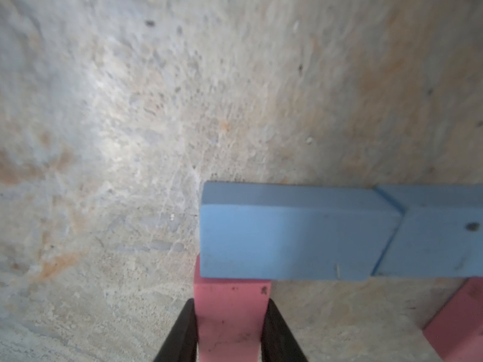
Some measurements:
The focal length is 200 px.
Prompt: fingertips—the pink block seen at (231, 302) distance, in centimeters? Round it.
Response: 2 cm.

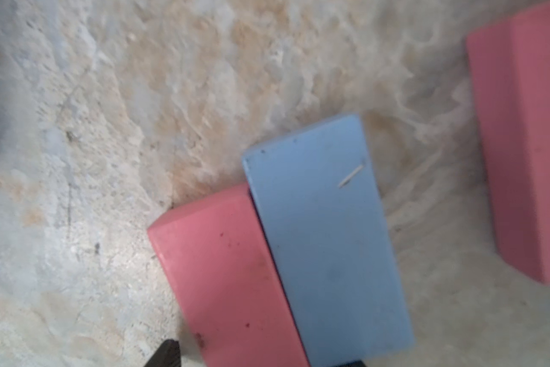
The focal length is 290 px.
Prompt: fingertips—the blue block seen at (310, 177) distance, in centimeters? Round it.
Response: 6 cm.

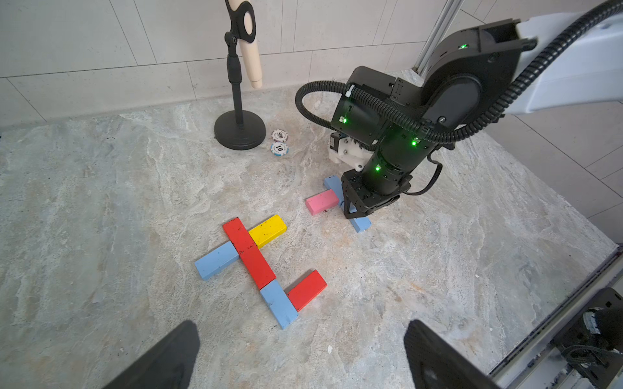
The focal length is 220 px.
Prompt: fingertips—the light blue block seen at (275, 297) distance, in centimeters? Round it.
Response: 24 cm.

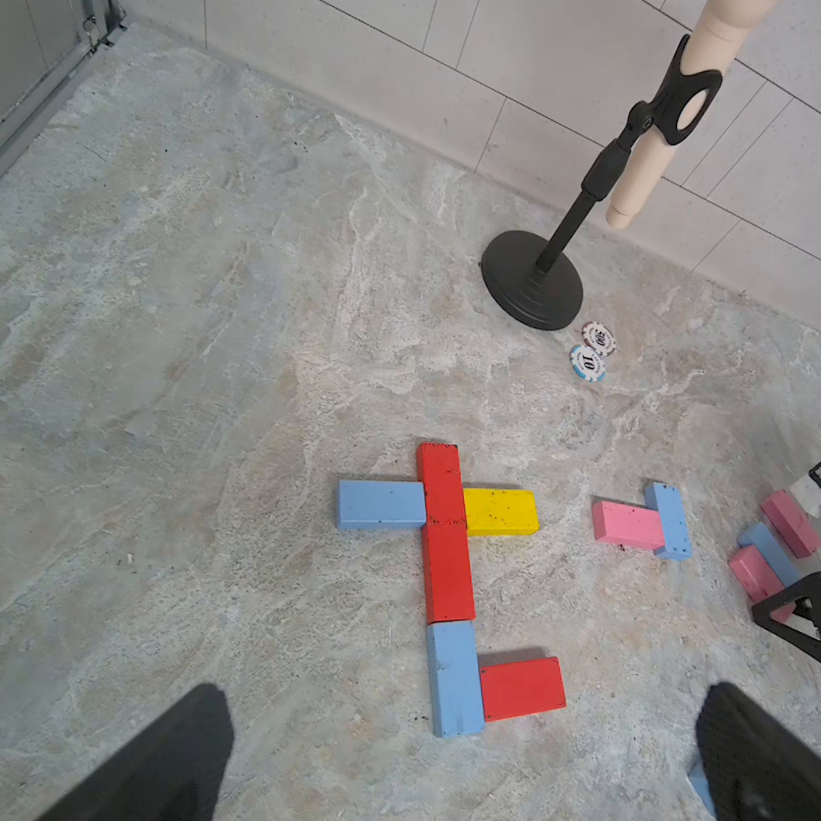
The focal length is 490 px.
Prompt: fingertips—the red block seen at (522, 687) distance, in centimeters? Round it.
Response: 25 cm.

